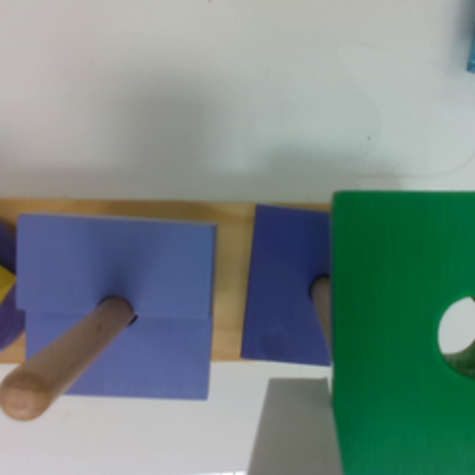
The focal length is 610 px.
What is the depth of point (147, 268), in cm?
24.6
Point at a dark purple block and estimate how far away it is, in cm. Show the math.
Location: (291, 238)
Edges: (285, 362), (299, 210)
Span in the image = sqrt((299 - 285)**2 + (362 - 210)**2) = 153 px
Physical span ~ 7.8 cm
Depth = focal length * physical span / span in the image = 610 * 7.8 / 153 = 31.1 cm
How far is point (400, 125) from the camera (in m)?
0.34
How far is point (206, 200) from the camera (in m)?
0.33
